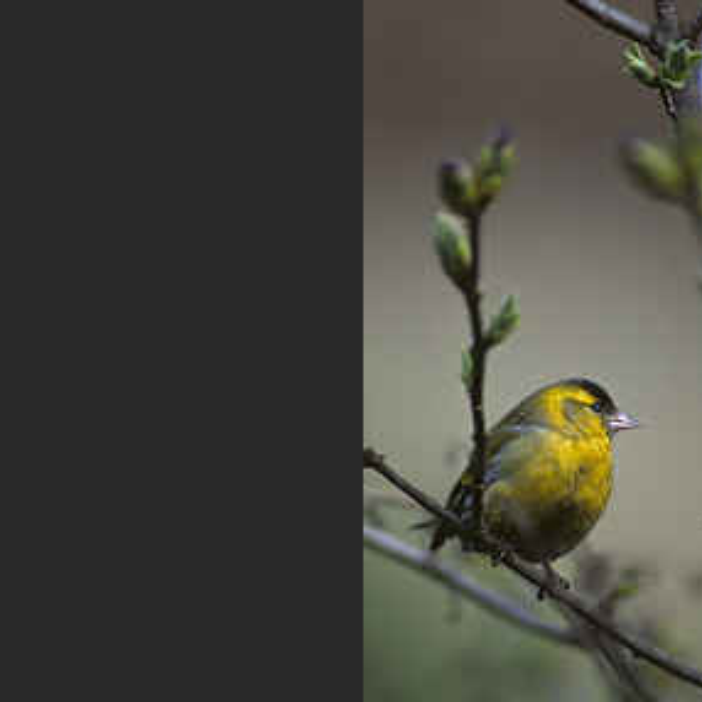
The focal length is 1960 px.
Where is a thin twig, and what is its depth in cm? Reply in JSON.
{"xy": [477, 369], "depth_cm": 69.6}
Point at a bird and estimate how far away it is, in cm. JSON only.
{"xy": [543, 472], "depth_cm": 91.4}
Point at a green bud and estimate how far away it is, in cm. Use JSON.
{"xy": [494, 165], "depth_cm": 66.1}
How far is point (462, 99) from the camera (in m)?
0.91
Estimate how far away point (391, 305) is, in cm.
87.8
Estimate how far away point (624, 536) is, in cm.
90.1
